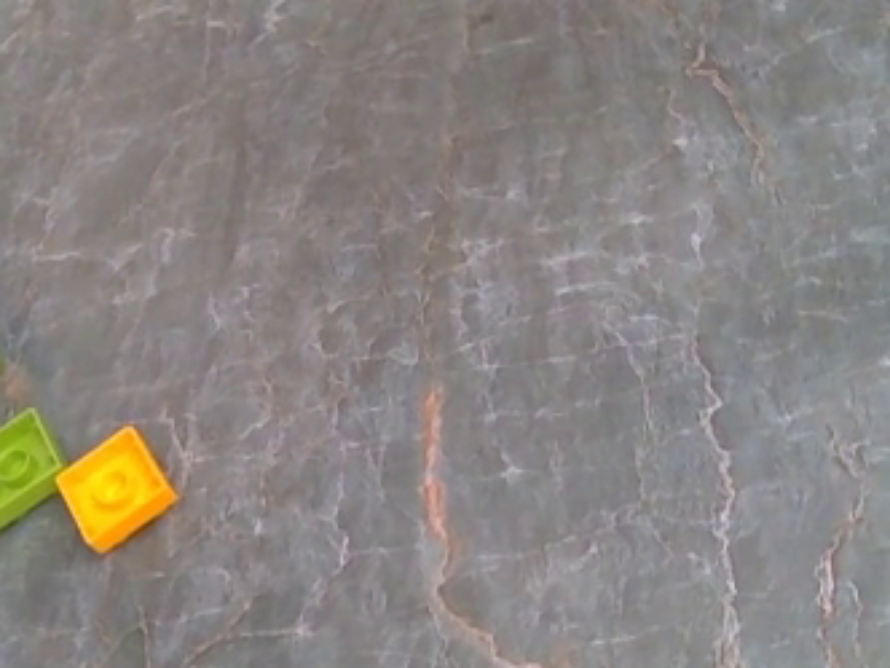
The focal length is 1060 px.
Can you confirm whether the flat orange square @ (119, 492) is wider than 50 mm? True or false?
false
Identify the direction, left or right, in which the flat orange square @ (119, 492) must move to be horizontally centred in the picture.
right
